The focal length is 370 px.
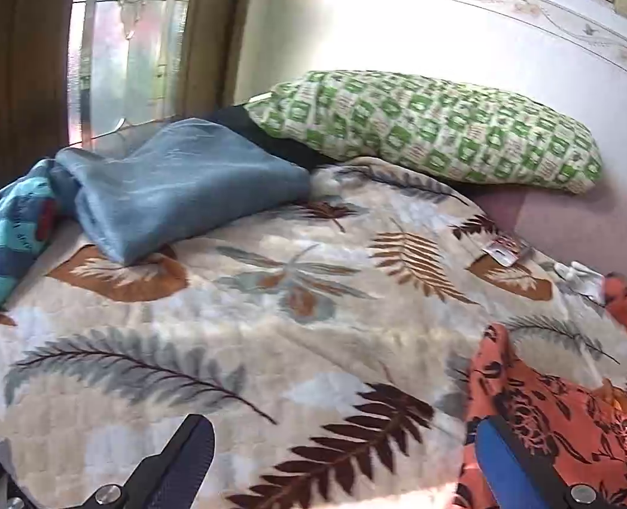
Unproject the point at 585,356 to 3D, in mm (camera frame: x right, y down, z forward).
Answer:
(361, 121, 376)

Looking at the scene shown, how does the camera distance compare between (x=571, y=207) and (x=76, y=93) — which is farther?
(x=76, y=93)

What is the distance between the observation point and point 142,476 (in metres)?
0.071

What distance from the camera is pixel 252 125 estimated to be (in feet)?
2.075

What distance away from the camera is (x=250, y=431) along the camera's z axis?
235 millimetres

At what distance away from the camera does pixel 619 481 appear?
194 mm

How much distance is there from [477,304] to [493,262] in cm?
13.9

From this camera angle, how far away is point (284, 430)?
24.0 cm

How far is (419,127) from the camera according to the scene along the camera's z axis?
23.74 inches

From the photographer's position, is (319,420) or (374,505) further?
(319,420)

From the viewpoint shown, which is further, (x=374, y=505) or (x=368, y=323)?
(x=368, y=323)

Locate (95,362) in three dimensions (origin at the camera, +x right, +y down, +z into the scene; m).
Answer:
(-0.183, 0.080, 0.257)

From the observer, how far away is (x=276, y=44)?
1116mm

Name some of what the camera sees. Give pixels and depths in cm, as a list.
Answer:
- cloth [553,435]: 24.1 cm
- quilt [224,327]: 31.3 cm
- small tag [508,250]: 56.7 cm

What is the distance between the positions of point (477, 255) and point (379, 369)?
326 millimetres

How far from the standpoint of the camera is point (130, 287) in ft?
1.097

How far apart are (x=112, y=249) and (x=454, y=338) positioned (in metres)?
0.380

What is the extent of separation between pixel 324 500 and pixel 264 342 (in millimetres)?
144
